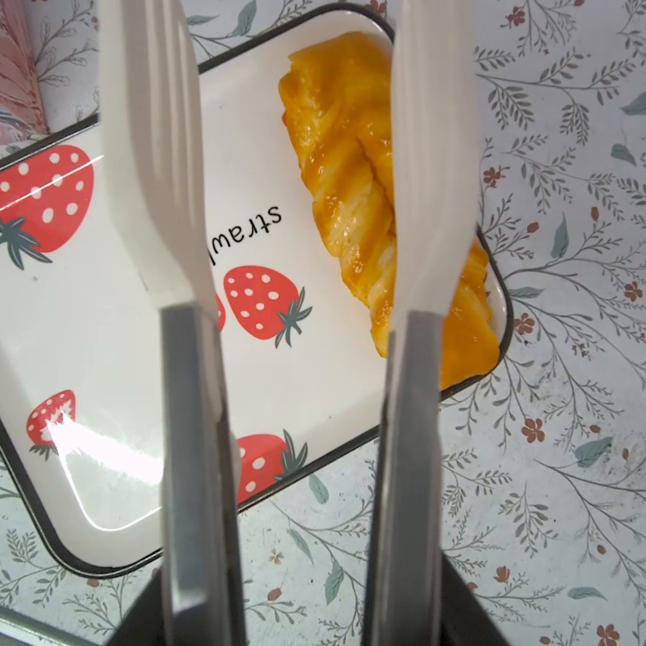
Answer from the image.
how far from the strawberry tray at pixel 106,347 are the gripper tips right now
23.7cm
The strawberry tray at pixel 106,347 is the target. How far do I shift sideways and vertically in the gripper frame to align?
13.7cm left; 6.2cm down
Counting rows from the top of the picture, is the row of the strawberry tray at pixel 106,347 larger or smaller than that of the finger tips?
smaller
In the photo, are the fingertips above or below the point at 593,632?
above
